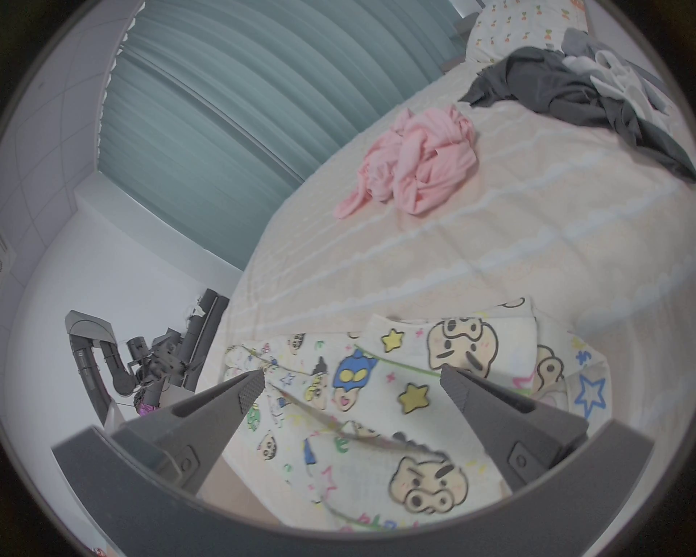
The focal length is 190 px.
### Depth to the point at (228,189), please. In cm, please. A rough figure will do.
About 146cm.

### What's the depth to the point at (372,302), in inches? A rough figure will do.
About 9in.

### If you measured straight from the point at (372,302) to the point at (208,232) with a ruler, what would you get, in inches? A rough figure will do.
About 94in.

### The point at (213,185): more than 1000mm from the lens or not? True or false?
True.

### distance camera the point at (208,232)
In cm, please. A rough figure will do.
About 185cm.

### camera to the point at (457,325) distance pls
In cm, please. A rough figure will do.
About 11cm.

